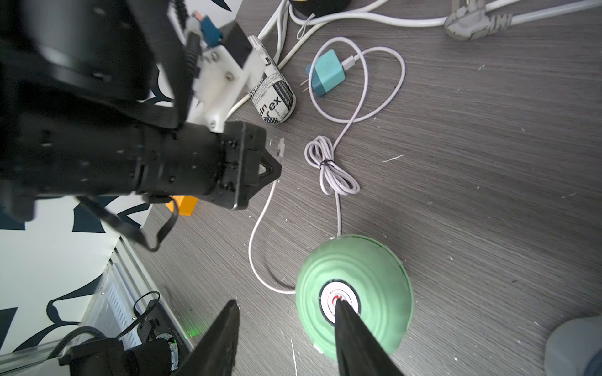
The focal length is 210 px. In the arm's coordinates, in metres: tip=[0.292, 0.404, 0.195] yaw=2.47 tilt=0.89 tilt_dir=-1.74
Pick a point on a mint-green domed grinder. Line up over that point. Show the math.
Mint-green domed grinder: at (374, 269)
Going straight down, the gripper lands at: (337, 291)
Offset right in the image ≈ 0.026 m
Offset up in the image ≈ 0.014 m
Image right, in the arm's axes = (cos(yaw), sin(yaw)) = (cos(2.47), sin(2.47)) = (-0.783, 0.622)
Image up, in the arm's axes = (-sin(yaw), cos(yaw)) = (-0.622, -0.783)
Move = offset right * image right + offset up * image up = 0.026 * (-0.783, 0.622) + 0.014 * (-0.622, -0.783) = (-0.029, 0.005) m
Target = tip + move = (0.292, 0.404) + (-0.029, 0.005) = (0.263, 0.409) m
Distance to move = sqrt((-0.029)^2 + 0.005^2) = 0.029 m
Lined up already (within 0.02 m)? 0.029 >= 0.02, so no
